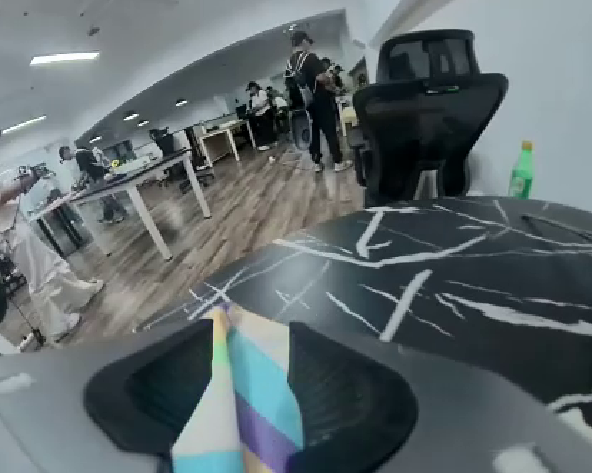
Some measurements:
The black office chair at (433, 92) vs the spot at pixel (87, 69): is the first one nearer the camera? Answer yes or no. yes
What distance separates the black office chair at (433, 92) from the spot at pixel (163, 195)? Close to 4.03 m.
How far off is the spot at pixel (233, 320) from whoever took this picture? 0.21 m from the camera.
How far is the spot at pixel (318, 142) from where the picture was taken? The spot at pixel (318, 142) sits about 2.46 m away.
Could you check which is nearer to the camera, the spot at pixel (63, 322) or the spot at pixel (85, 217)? The spot at pixel (63, 322) is closer.
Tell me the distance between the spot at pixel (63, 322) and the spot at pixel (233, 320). Roughly 1.95 m in a straight line.
